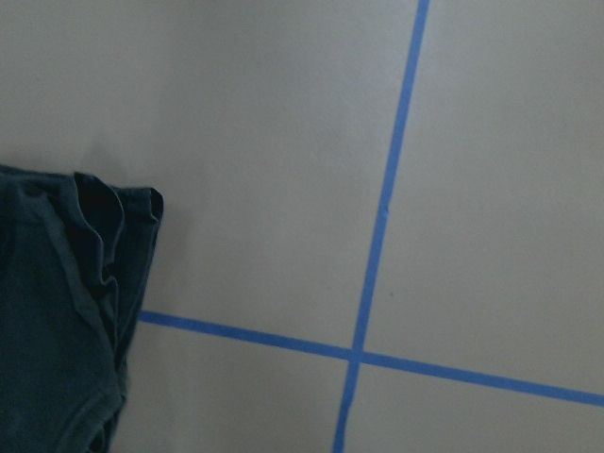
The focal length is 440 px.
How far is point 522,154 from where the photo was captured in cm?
39.2

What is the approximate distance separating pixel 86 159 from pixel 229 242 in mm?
143

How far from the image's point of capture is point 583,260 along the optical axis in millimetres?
384

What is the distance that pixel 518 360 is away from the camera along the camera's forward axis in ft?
1.224

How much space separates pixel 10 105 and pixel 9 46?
54 mm

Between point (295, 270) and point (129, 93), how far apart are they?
0.698 feet

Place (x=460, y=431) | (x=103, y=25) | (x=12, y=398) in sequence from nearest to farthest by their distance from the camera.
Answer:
(x=12, y=398) → (x=460, y=431) → (x=103, y=25)

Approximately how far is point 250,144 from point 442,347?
9.49 inches

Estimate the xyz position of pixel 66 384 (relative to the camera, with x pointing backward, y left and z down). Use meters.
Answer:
(-0.336, 0.182, 0.123)

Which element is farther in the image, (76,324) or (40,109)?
(40,109)

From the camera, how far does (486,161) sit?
1.280ft

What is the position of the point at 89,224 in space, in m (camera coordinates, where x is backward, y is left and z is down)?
(-0.342, 0.168, -0.001)

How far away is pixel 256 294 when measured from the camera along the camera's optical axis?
0.372 metres

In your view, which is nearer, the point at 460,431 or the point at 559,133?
the point at 460,431

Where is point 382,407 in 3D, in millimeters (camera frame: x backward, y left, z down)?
(-366, -67, 153)

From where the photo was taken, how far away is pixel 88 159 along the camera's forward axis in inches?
14.81

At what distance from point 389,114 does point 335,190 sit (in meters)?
0.085

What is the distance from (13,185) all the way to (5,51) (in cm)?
13.1

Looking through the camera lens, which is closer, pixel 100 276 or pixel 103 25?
pixel 100 276

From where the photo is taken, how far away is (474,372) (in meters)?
0.371

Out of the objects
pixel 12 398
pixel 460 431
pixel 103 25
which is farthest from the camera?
pixel 103 25

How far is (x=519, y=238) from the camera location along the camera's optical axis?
15.11 inches

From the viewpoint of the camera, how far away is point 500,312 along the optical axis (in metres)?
0.377
